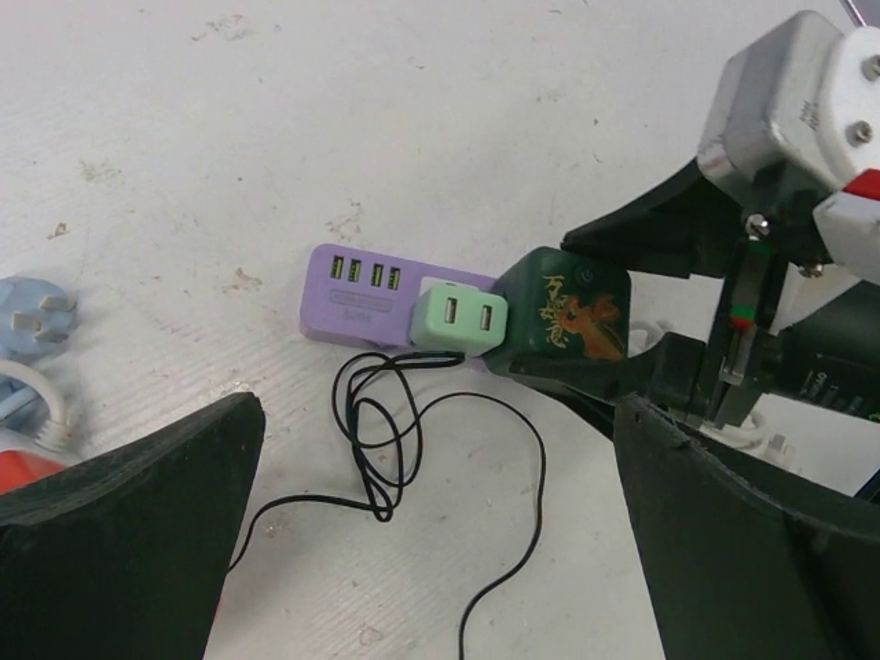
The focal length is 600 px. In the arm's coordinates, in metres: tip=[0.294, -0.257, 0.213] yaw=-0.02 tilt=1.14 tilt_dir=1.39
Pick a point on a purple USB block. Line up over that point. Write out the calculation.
Purple USB block: at (363, 285)
Where the gripper would land: (336, 442)
Error right in the image ≈ 0.006 m
Error up in the image ≈ 0.083 m
Image right, in the arm's axes = (cos(yaw), sin(yaw)) = (cos(-0.02), sin(-0.02)) = (1.000, -0.020)
Image up, in the arm's axes = (-sin(yaw), cos(yaw)) = (0.020, 1.000)
Move = error right × image right + error up × image up = 0.006 × (1.000, -0.020) + 0.083 × (0.020, 1.000) = (0.008, 0.083) m
Goal = tip + move = (0.294, -0.257) + (0.008, 0.083) = (0.302, -0.174) m
Distance to move = √(0.008² + 0.083²) = 0.083 m
Lined up before moving (within 0.02 m)? 0.083 ≥ 0.02, so no
